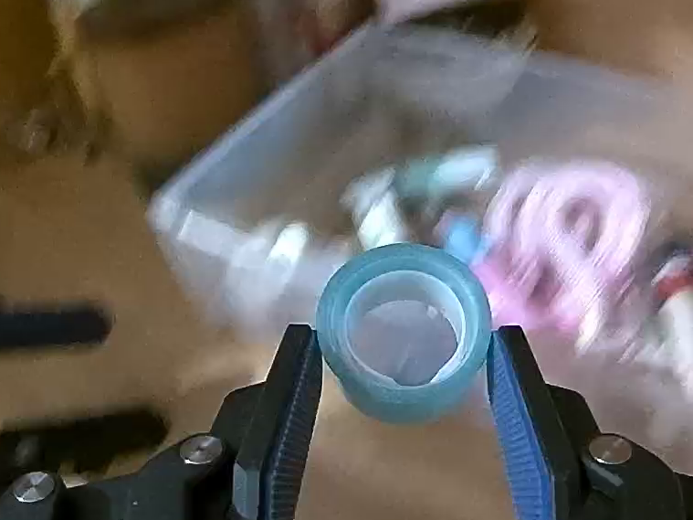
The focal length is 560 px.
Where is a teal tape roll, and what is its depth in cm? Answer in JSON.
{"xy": [407, 292], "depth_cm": 12.8}
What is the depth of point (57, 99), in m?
0.416
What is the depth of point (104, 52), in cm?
23.8
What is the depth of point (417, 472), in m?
0.190
